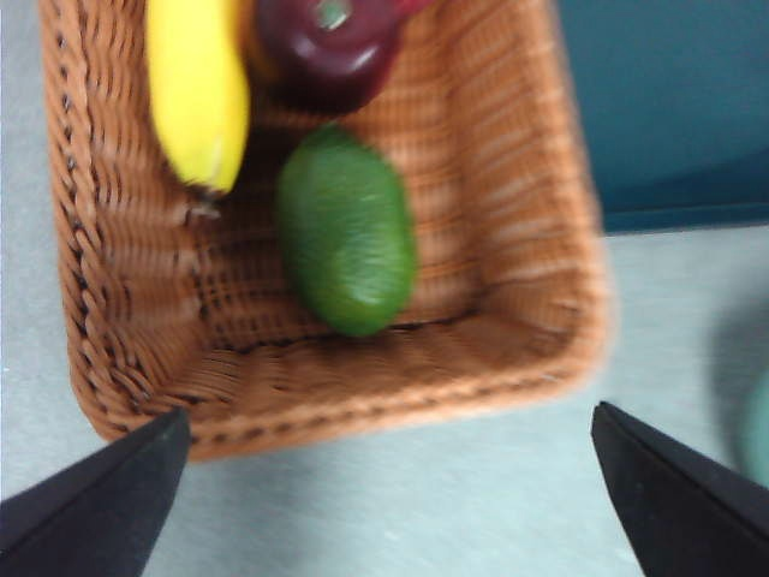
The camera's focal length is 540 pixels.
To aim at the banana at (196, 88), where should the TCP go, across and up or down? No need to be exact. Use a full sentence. The gripper is lined up with the banana at (196, 88) once it moves 8 centimeters left and 7 centimeters up.
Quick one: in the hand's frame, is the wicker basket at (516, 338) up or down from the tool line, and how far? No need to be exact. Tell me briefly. Move the gripper 3 centimeters down.
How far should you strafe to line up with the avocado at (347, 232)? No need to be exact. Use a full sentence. Centering the tool tip on the avocado at (347, 232) calls for a sideways translation of 2 centimeters left.
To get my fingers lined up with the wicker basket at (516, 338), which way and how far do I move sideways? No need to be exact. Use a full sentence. I need to move sideways to line up with the wicker basket at (516, 338), and the move is 5 centimeters right.
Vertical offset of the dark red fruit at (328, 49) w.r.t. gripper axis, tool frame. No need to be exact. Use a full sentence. Viewed through the wrist-mounted camera, the dark red fruit at (328, 49) is displaced vertically from the gripper's boresight by 8 centimeters up.
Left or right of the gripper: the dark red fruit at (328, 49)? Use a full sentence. The lateral correction needed for the dark red fruit at (328, 49) is to the left.
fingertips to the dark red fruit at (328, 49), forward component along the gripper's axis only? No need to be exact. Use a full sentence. The dark red fruit at (328, 49) lies ahead of the gripper tips, along the gripper axis, by 12 centimeters.
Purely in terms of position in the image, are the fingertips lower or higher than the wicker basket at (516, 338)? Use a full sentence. In the image, the fingertips appear lower than the wicker basket at (516, 338).
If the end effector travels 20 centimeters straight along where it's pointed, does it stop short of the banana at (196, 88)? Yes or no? no
